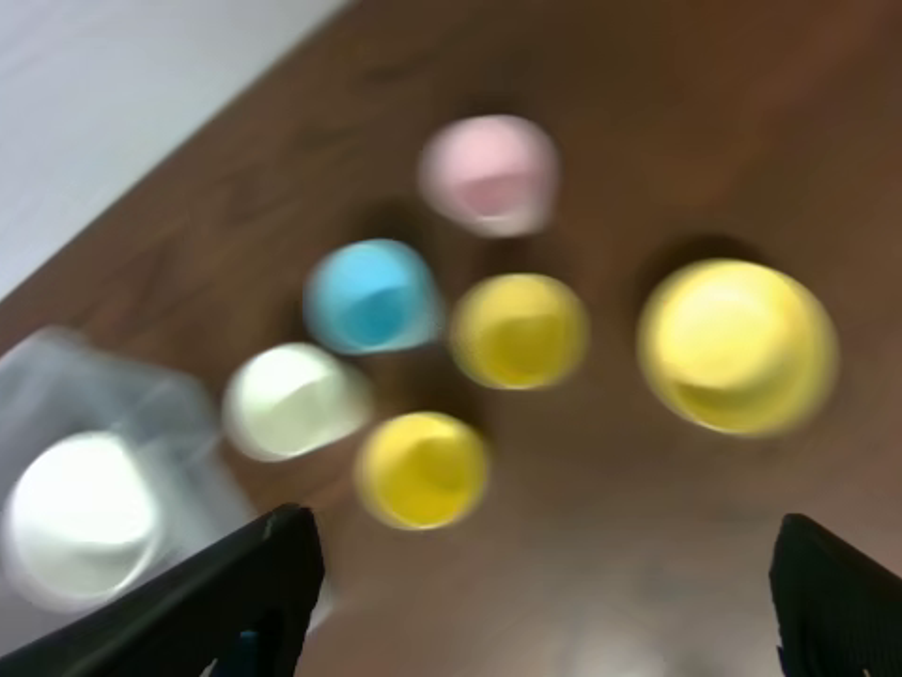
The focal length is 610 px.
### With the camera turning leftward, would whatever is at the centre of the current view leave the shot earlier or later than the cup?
earlier

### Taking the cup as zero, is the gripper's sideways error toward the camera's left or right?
right

